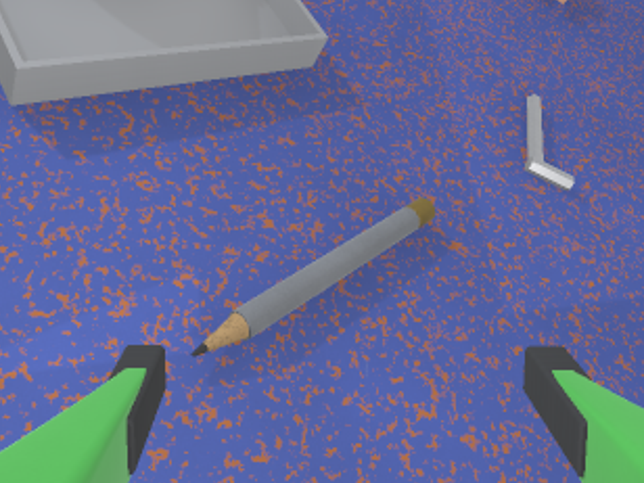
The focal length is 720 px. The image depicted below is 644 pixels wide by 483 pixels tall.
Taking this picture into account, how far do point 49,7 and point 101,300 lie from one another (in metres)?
0.12

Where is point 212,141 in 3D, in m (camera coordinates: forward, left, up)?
(0.257, 0.040, 0.036)

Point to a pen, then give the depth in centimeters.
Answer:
[316,277], 23.1 centimeters

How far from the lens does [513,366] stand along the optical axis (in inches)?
10.16

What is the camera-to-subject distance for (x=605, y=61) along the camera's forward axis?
424 millimetres

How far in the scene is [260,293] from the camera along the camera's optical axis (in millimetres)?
230

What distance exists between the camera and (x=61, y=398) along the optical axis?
186 millimetres

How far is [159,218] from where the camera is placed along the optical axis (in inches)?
9.02

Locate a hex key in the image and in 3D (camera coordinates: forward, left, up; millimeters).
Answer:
[538,149], at (330, -97, 42)

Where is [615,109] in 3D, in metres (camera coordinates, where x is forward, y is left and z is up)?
(0.394, -0.158, 0.072)

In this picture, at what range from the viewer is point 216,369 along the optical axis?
8.25 inches

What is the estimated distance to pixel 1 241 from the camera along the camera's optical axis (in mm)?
202

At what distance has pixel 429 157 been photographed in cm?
30.4
